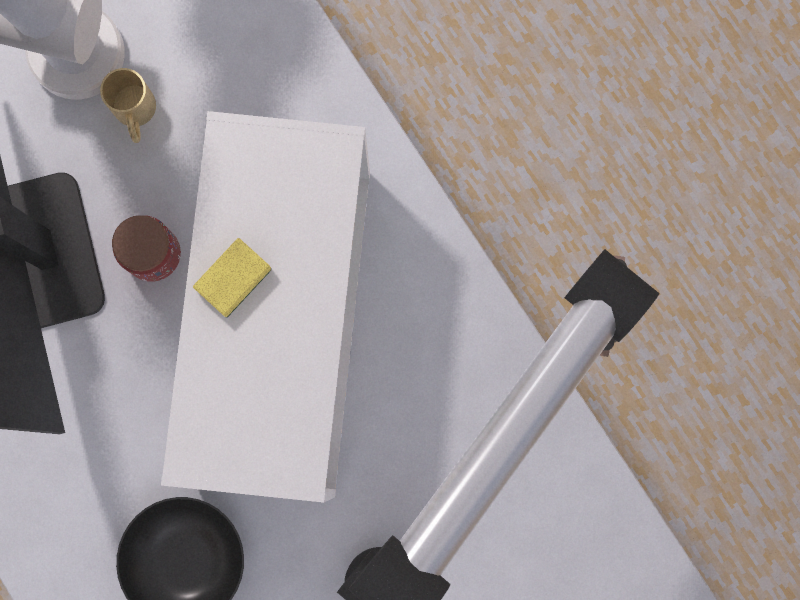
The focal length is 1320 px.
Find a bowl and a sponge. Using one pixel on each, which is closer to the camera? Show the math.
Bowl: pixel (180, 553), depth ≈ 190.7 cm
Sponge: pixel (232, 277), depth ≈ 165.8 cm
Compare the depths: 165.8 < 190.7
Closer: sponge
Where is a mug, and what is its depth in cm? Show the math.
Location: (128, 99)
Edges: (110, 73), (146, 122)
Span in pixels = √((146 − 110)² + (122 − 73)²) = 61 px
Actual span ≈ 8.8 cm
Distance from the camera = focal length × actual span / span in pixels = 1320 × 8.8 / 61 = 190.4 cm
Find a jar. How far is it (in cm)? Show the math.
Location: (146, 248)
Edges: (125, 269), (166, 228)
Span in pixels = √((166 − 125)² + (269 − 228)²) = 58 px
Actual span ≈ 8.1 cm
Distance from the camera = focal length × actual span / span in pixels = 1320 × 8.1 / 58 = 184.3 cm
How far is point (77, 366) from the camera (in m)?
1.95
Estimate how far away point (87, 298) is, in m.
1.95
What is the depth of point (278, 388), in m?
1.67
